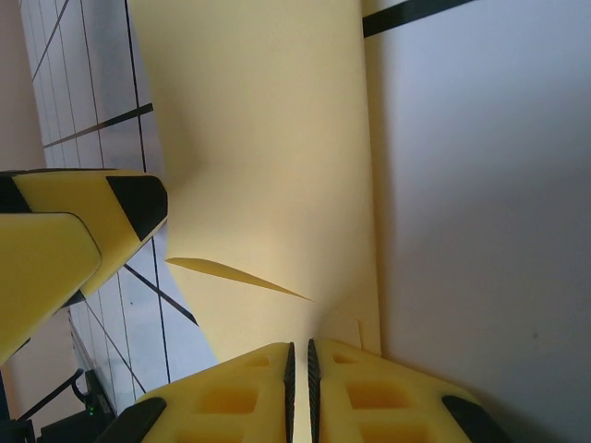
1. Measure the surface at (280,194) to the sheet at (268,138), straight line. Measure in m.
roughly 0.015 m
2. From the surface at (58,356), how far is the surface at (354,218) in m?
roughly 0.791 m
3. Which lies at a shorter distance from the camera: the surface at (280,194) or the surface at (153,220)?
the surface at (280,194)
